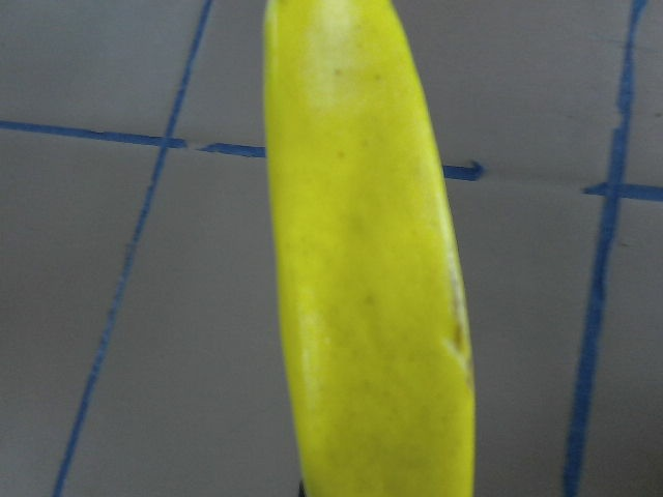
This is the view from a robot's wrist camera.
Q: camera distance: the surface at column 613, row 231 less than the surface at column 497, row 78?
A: yes
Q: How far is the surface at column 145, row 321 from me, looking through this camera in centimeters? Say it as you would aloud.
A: forty-four centimetres
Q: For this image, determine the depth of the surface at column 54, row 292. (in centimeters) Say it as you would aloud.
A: forty-nine centimetres
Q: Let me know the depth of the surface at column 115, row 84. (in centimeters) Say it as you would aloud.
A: fifty-three centimetres
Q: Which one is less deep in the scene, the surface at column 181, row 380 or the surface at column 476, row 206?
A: the surface at column 476, row 206
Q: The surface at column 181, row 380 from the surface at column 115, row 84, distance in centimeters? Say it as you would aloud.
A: thirty-four centimetres
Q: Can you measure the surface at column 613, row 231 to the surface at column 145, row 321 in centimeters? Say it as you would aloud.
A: thirty-nine centimetres
